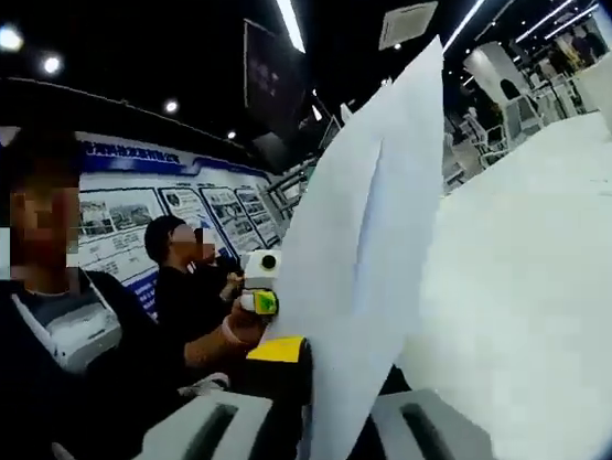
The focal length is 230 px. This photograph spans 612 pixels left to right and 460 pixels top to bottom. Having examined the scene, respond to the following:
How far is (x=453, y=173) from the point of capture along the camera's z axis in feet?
7.54

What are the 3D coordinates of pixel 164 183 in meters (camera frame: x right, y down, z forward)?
(-1.507, -0.492, 2.110)

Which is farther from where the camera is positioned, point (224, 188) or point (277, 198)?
point (277, 198)

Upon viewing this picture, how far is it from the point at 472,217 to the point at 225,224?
9.462 feet

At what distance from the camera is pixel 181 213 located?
216.8 centimetres

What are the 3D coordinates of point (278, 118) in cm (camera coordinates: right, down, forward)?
(-13.1, -51.0, 97.4)

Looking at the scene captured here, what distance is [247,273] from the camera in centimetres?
35.3

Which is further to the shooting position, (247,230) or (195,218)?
(247,230)

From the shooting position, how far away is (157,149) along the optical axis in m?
2.23

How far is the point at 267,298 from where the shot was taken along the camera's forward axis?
0.24m

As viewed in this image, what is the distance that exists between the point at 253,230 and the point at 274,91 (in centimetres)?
293.5

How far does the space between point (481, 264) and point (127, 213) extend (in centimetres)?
208.5

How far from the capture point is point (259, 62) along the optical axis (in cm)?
70.2

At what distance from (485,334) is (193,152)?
3.64 meters

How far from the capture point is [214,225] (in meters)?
2.65

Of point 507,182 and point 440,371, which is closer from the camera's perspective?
point 440,371

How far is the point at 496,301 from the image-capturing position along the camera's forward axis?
0.16m
